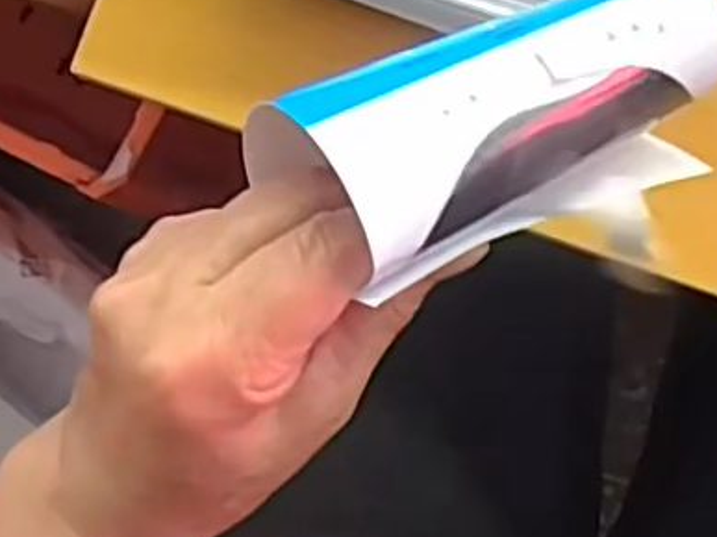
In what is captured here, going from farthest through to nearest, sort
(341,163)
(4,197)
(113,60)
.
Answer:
(4,197) > (113,60) > (341,163)

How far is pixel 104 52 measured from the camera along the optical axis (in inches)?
15.46

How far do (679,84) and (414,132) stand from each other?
79 mm

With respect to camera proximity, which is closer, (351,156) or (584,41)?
(351,156)

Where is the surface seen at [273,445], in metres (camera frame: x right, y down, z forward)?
(-0.020, 0.042, 0.257)

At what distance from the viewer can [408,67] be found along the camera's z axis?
0.24m

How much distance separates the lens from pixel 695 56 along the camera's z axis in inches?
10.36

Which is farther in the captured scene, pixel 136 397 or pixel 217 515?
pixel 217 515

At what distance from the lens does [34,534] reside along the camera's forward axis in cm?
28.2

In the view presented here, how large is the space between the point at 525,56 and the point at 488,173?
0.03 meters

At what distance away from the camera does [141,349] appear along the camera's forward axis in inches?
8.99

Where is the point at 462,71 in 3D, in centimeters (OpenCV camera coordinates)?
(2.4, -4.5, 23.9)

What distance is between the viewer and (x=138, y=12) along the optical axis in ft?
1.28

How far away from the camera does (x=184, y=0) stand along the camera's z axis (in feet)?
1.27

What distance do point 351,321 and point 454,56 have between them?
0.219ft

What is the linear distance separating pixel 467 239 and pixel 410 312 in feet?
0.09

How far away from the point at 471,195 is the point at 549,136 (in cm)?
2.6

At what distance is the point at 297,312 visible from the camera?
0.23 metres

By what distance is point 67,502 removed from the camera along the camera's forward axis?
281 mm

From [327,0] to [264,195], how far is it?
0.515 ft

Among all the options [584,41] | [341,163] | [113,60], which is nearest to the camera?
[341,163]

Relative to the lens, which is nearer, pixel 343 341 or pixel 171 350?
pixel 171 350

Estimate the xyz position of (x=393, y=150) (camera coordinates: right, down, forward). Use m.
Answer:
(0.008, -0.025, 0.226)
